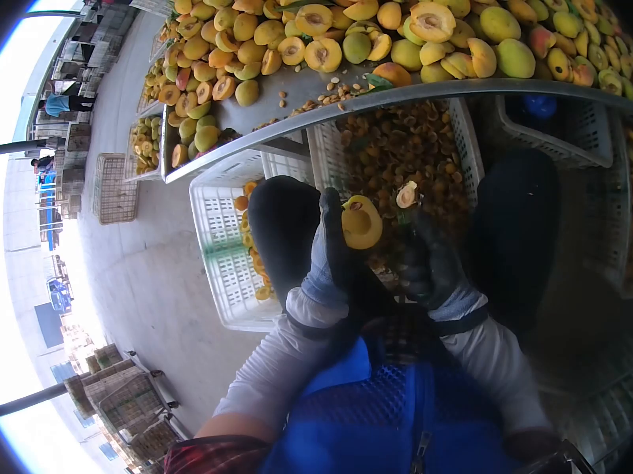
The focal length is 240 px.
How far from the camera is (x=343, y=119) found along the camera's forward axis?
67.6cm

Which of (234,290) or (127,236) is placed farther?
(127,236)

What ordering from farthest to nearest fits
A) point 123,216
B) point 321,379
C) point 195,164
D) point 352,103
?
point 123,216
point 195,164
point 352,103
point 321,379

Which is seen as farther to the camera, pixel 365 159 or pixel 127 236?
pixel 127 236

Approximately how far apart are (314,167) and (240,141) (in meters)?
0.194

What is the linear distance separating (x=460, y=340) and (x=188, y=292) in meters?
1.434

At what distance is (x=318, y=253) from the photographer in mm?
283

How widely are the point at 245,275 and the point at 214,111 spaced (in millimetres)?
620

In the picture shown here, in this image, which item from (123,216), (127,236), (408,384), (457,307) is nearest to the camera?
(408,384)

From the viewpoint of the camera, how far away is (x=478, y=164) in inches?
15.18

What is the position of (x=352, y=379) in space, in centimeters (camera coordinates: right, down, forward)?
(4.0, 15.8, 23.5)

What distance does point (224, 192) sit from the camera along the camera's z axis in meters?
0.902

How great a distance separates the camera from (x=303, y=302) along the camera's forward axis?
28.6 cm

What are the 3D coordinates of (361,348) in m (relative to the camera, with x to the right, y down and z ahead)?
(0.054, 0.135, 0.270)

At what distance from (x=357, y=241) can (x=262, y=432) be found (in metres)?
0.256

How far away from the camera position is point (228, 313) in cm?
80.0

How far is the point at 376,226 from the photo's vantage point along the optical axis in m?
0.299

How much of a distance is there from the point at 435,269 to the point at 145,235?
6.591ft

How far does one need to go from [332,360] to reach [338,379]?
43 millimetres

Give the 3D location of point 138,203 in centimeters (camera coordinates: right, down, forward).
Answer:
(-145.6, -27.8, 158.7)

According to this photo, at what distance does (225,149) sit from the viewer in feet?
1.407

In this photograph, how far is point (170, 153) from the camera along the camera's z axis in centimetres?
54.3

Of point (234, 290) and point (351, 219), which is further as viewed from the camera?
point (234, 290)
